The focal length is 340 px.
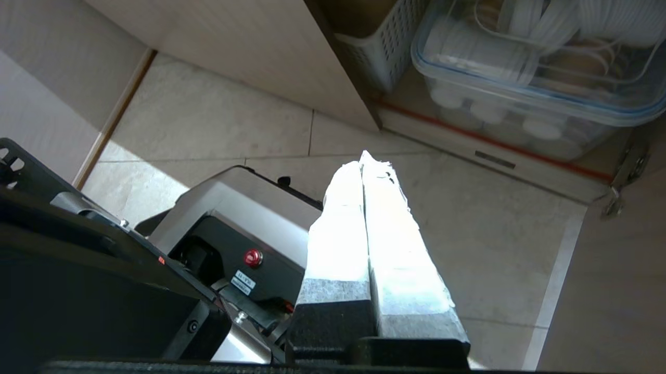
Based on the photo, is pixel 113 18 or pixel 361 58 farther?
pixel 113 18

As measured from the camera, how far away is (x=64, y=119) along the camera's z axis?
1005 millimetres

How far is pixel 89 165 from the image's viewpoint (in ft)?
3.65

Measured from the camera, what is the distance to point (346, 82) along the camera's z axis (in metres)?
0.54

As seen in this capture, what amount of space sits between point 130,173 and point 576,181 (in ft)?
3.79

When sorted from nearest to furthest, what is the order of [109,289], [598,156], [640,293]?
[109,289] < [640,293] < [598,156]

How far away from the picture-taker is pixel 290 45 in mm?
497

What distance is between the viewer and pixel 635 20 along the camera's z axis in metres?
0.41

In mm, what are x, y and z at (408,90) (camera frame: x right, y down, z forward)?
(155, -204, 688)

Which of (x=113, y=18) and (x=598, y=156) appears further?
(x=113, y=18)

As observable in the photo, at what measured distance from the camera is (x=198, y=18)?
57.2 centimetres

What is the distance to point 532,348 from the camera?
59.9 cm

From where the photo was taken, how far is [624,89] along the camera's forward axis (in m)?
0.38

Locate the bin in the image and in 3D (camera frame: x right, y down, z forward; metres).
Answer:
(525, 78), at (0.243, -0.140, 0.420)

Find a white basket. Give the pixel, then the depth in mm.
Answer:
(382, 46), 562 mm

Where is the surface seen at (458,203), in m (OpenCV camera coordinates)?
(0.261, 0.030, 0.700)

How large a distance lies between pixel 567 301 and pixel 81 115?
1.32 m

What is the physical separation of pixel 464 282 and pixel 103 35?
1.20 metres

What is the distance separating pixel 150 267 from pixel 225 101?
75.5 cm
